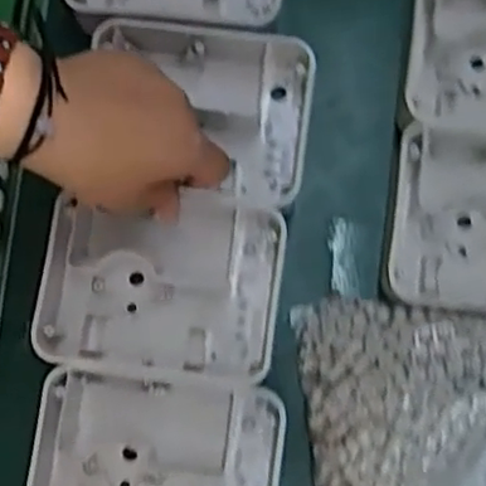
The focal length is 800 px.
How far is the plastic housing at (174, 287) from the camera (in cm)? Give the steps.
Edges: (39, 287), (280, 287)
True size ≈ 13.6 cm
Size in pixels = 280 − 39 = 241 px
Distance = focal length × true size / size in pixels = 800 × 13.6 / 241 = 45.1 cm
